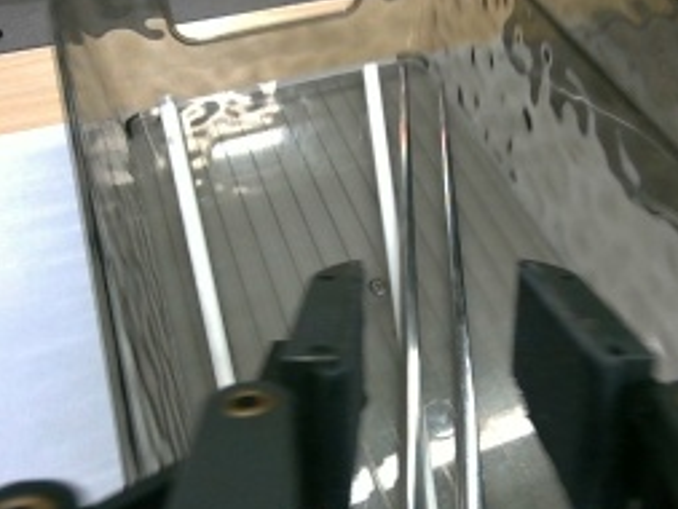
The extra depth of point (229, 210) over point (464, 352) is 40 mm.
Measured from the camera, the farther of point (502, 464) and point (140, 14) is point (140, 14).
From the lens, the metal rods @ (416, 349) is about 199 mm away.
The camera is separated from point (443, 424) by 184 mm.
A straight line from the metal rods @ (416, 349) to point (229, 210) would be 96 mm long.
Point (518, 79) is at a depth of 218 mm.
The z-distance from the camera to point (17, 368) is 202 mm.
